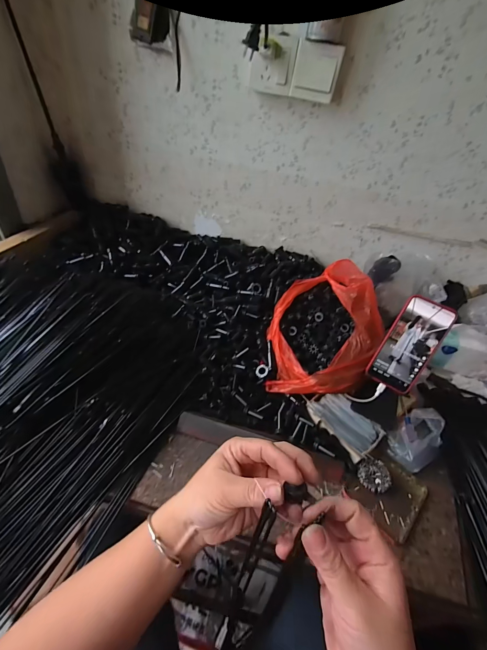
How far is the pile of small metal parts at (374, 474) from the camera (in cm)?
48.5
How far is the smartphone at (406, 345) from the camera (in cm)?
50.2
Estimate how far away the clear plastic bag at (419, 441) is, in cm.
53.0
